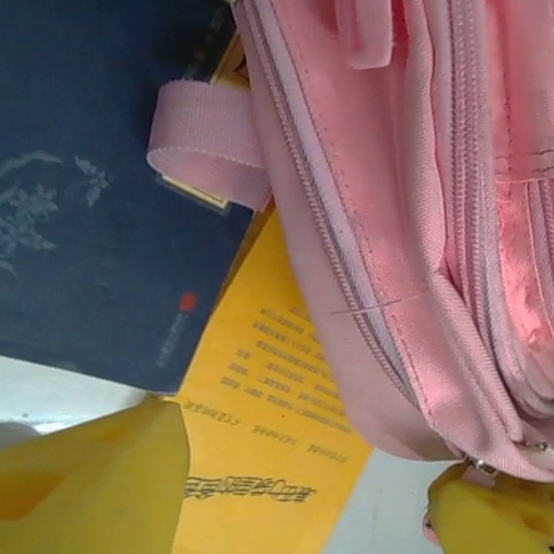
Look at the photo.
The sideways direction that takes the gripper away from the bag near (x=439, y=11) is left.
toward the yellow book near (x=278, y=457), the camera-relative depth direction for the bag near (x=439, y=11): farther
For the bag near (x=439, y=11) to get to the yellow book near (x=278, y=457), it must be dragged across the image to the left.
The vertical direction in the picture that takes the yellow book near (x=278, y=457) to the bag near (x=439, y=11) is up.
